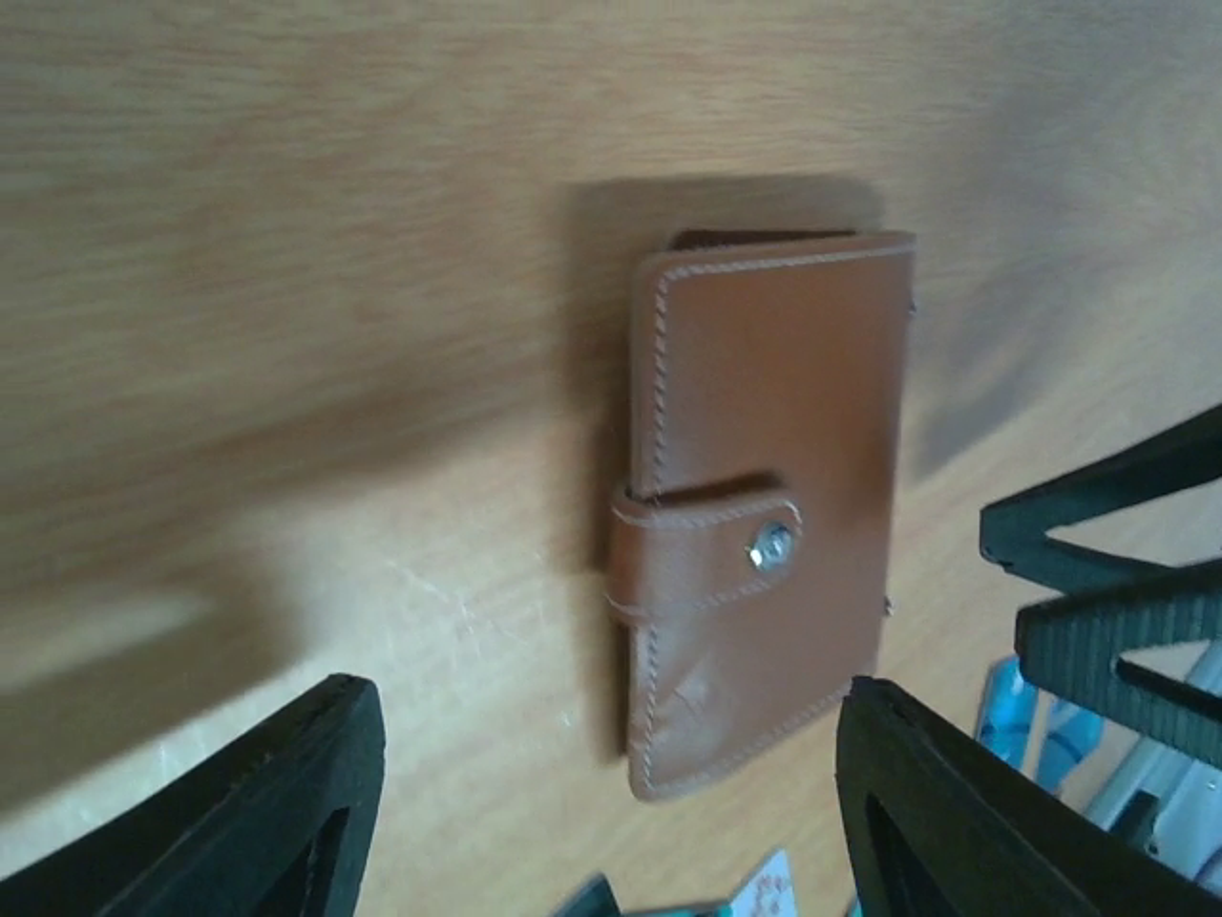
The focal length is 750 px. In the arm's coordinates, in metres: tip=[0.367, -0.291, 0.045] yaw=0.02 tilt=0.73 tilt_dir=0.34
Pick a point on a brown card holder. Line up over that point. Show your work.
Brown card holder: pixel (753, 511)
Where the gripper would land: (474, 622)
Offset right in the image ≈ 0.044 m
Offset up in the image ≈ 0.014 m
Image right, in the arm's axes = (cos(yaw), sin(yaw)) = (cos(0.02), sin(0.02)) = (1.000, 0.020)
Image up, in the arm's axes = (-sin(yaw), cos(yaw)) = (-0.020, 1.000)
Move = offset right * image right + offset up * image up = 0.044 * (1.000, 0.020) + 0.014 * (-0.020, 1.000) = (0.044, 0.015) m
Goal = tip + move = (0.367, -0.291) + (0.044, 0.015) = (0.411, -0.276) m
Length of the move = sqrt(0.044^2 + 0.015^2) = 0.046 m
Lined up to begin with (within 0.02 m)? 0.046 >= 0.02, so no
